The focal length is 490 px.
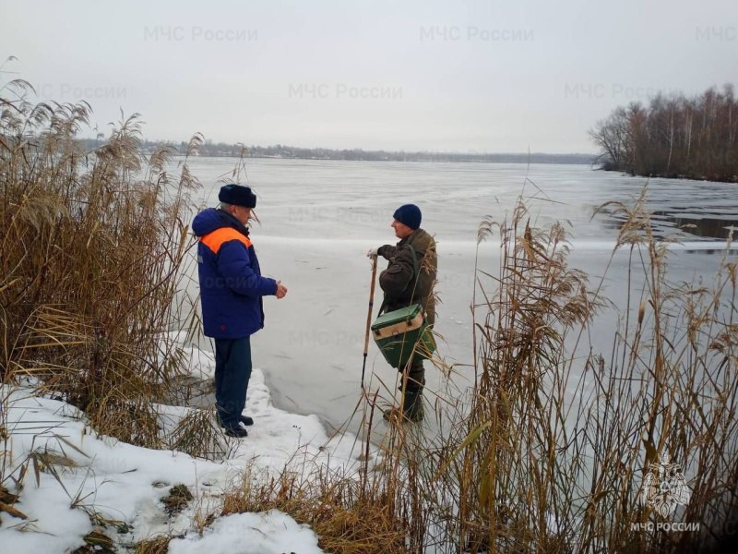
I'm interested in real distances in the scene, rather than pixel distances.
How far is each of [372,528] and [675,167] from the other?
1517 inches

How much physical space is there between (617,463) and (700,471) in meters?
0.32

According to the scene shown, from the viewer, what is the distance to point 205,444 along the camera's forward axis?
2971 mm

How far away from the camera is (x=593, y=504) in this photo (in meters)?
2.08

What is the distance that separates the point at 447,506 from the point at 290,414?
1.96 m

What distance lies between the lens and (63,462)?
2.09m

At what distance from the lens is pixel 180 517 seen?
205cm

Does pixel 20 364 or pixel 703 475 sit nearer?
pixel 703 475

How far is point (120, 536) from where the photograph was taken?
188 centimetres

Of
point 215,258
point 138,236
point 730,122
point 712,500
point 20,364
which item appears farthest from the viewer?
point 730,122

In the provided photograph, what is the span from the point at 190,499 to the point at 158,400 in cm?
141

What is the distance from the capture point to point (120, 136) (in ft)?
13.7

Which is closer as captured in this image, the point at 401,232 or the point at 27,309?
the point at 27,309

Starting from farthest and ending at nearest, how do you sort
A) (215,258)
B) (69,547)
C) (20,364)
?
(215,258) > (20,364) > (69,547)

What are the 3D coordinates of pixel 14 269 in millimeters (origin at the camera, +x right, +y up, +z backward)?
(-1974, 44, -2744)

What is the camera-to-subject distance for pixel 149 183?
14.8ft

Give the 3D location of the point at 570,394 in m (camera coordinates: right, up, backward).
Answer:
(1.76, -1.03, -4.31)

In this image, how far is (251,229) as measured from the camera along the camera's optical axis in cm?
1264

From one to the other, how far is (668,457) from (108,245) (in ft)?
11.8

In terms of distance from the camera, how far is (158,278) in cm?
393

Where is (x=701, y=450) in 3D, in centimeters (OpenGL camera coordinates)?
(139, -72, -206)

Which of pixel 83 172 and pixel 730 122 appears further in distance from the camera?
pixel 730 122

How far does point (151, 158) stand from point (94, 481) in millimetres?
3439
